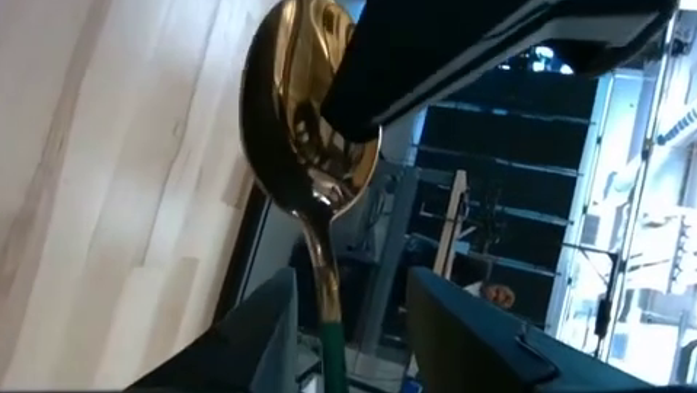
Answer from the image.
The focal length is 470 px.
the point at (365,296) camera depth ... 329.5 cm
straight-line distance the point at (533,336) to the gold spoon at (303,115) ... 6.2 cm
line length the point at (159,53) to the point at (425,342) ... 29.7 cm
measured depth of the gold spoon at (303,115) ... 10.3 cm
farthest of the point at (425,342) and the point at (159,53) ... the point at (159,53)
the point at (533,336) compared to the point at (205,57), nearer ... the point at (533,336)
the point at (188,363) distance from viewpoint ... 6.3 cm
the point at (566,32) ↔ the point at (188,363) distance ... 10.7 cm
